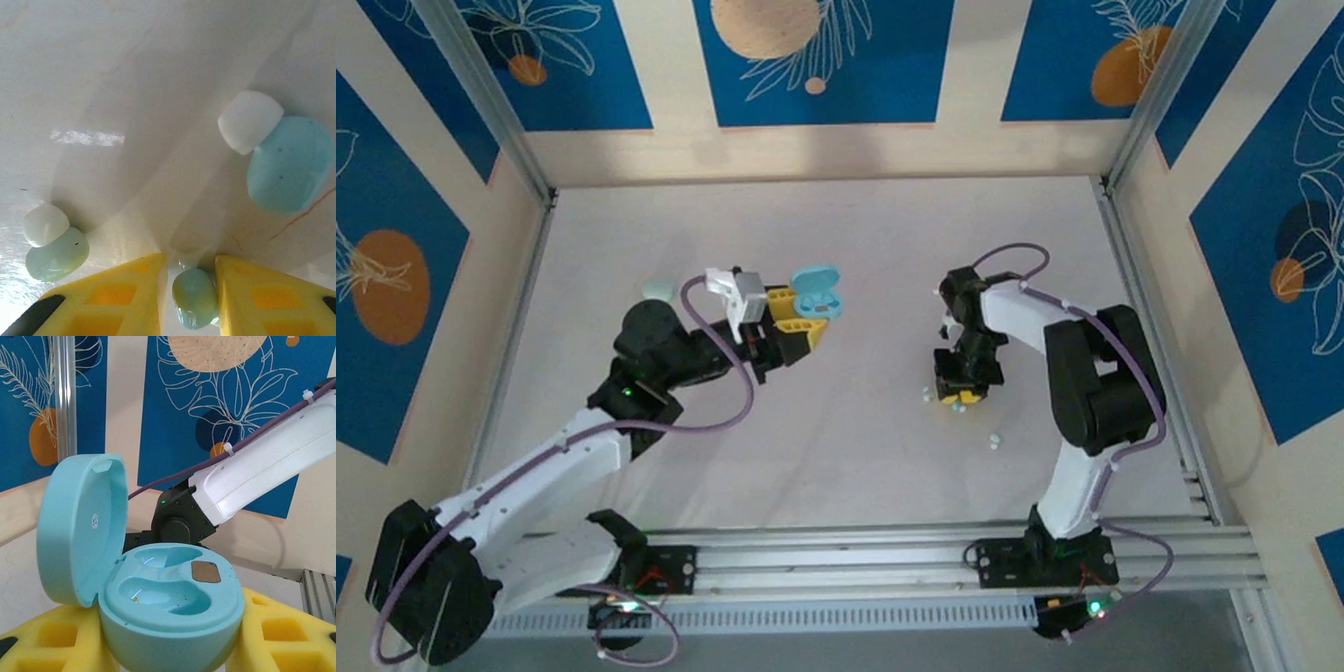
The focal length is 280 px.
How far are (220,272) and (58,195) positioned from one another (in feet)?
0.17

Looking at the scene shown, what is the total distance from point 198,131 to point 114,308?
4.3 cm

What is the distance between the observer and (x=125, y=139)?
6.7 cm

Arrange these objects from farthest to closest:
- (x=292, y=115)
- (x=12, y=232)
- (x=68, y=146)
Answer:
(x=12, y=232) → (x=68, y=146) → (x=292, y=115)

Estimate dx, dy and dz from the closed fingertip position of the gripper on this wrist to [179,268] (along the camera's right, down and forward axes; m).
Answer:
(-0.004, 0.001, 0.001)

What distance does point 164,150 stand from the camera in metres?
0.07

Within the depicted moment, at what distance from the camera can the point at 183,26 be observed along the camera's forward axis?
49 millimetres

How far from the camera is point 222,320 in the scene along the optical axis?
79 millimetres

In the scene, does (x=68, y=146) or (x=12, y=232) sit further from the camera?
(x=12, y=232)

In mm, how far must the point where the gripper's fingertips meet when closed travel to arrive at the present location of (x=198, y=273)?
7

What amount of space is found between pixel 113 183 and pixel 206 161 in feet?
0.09

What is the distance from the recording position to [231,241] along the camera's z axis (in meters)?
0.08

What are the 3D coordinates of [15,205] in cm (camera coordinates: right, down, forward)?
(-4.8, 1.2, 8.9)

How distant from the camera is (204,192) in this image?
72mm

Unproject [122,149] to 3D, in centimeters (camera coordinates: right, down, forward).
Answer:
(-1.1, -0.5, 6.8)

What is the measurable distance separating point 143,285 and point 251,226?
1.31 inches

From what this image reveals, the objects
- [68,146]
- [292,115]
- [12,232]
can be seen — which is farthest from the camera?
[12,232]

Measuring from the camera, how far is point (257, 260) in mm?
85

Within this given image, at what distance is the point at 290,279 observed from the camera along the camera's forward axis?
0.07 m

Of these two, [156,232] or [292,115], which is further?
[156,232]

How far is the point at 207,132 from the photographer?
61 millimetres

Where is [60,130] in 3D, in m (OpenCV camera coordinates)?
(-0.026, -0.009, 0.068)

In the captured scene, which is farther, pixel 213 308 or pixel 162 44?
pixel 213 308

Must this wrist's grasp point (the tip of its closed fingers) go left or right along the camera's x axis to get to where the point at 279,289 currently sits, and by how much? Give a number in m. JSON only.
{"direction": "right", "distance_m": 0.020}

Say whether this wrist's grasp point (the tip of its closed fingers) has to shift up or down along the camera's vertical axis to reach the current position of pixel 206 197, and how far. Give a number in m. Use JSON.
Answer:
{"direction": "up", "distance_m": 0.026}

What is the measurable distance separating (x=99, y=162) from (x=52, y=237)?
28mm

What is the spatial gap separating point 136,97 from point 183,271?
5.8 centimetres
